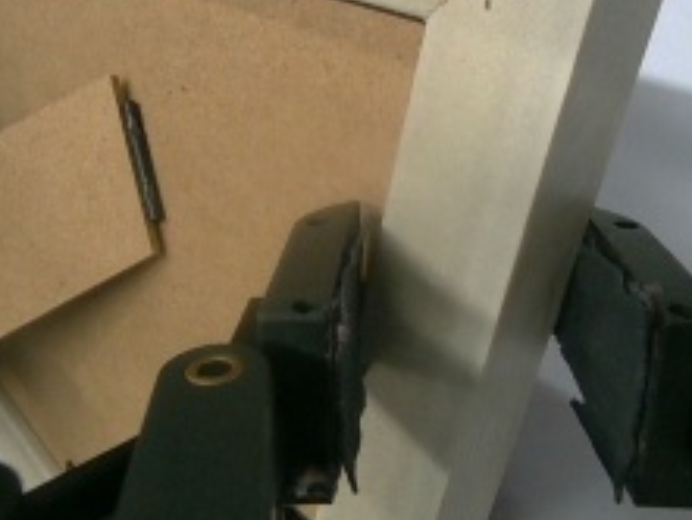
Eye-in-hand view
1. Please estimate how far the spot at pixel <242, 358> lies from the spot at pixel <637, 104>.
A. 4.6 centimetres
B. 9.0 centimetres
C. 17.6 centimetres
C.
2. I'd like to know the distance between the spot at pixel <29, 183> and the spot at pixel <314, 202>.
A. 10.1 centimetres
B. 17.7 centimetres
A.
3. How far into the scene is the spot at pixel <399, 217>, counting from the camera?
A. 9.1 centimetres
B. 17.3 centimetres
A.
